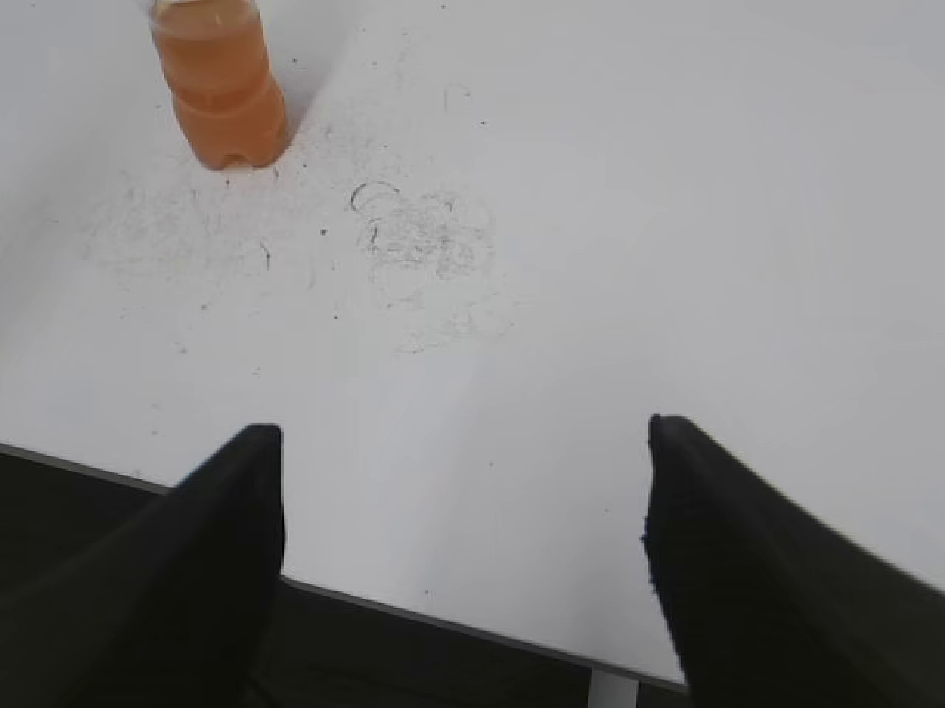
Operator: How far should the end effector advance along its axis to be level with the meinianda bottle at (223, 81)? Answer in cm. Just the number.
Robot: 30.0
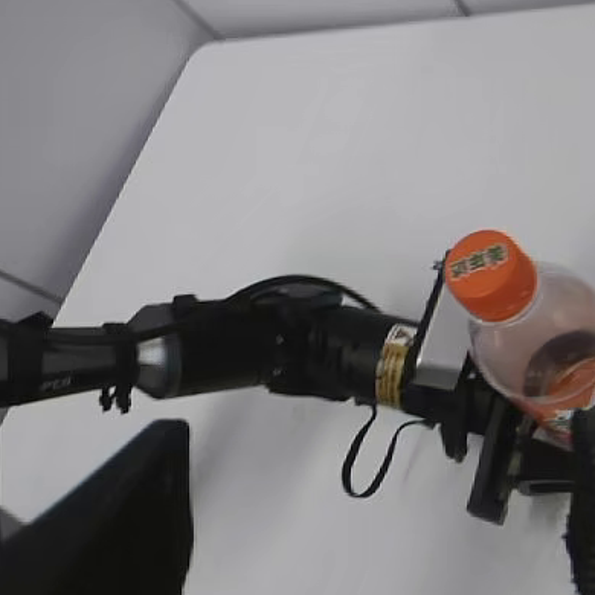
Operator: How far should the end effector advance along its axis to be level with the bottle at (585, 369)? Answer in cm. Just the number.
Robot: 15.6
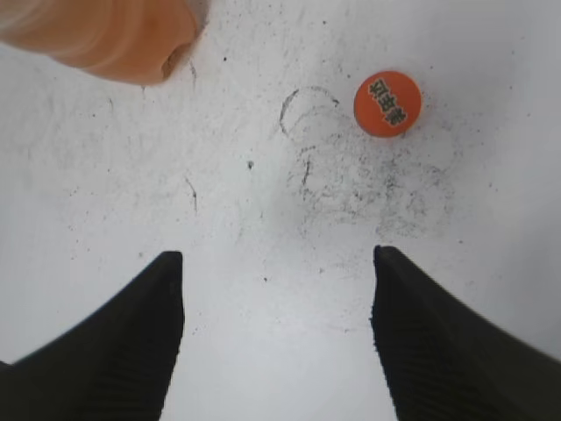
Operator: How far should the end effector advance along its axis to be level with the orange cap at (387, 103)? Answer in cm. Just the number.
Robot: 8.5
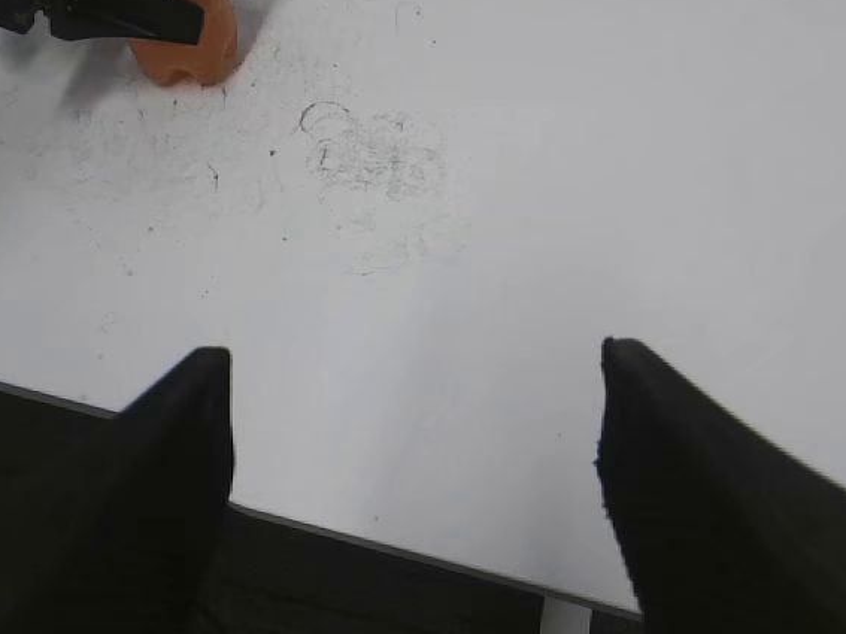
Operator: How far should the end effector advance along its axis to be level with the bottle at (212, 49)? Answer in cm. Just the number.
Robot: 32.7
